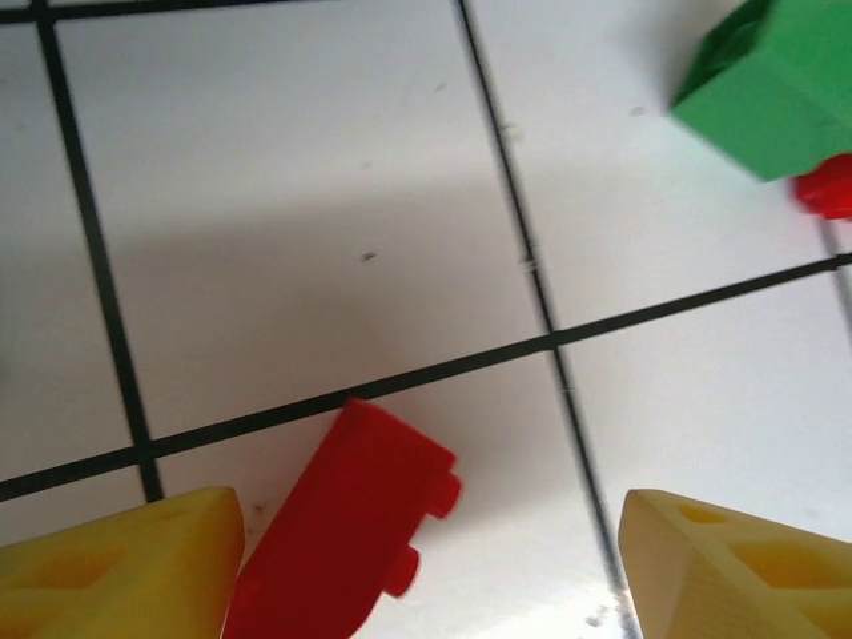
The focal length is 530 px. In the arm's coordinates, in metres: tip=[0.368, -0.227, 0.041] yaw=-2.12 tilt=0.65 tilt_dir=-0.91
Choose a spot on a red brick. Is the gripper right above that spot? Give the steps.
Red brick: pixel (345, 526)
Going straight down, the gripper lands at: (419, 505)
Error right in the image ≈ -0.014 m
Error up in the image ≈ -0.004 m
Image right, in the arm's axes = (cos(yaw), sin(yaw)) = (cos(-2.12), sin(-2.12)) = (-0.522, -0.853)
Image up, in the arm's axes = (-sin(yaw), cos(yaw)) = (0.853, -0.522)
Move = error right · image right + error up · image up = -0.014 · (-0.522, -0.853) + (-0.004) · (0.853, -0.522) = (0.004, 0.014) m
New position = tip + move = (0.368, -0.227) + (0.004, 0.014) = (0.372, -0.213) m
Distance to move = √(0.004² + 0.014²) = 0.015 m
Lined up (within 0.02 m)? 0.015 < 0.02, so yes
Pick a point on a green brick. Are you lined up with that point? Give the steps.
Green brick: pixel (779, 85)
Going straight down, the gripper lands at: (419, 505)
Error right in the image ≈ 0.088 m
Error up in the image ≈ 0.096 m
Image right, in the arm's axes = (cos(yaw), sin(yaw)) = (cos(-2.12), sin(-2.12)) = (-0.522, -0.853)
Image up, in the arm's axes = (-sin(yaw), cos(yaw)) = (0.853, -0.522)
Move = error right · image right + error up · image up = 0.088 · (-0.522, -0.853) + 0.096 · (0.853, -0.522) = (0.036, -0.125) m
New position = tip + move = (0.368, -0.227) + (0.036, -0.125) = (0.404, -0.352) m
Distance to move = √(0.036² + (-0.125)²) = 0.130 m
Lined up (within 0.02 m)? 0.130 ≥ 0.02, so no
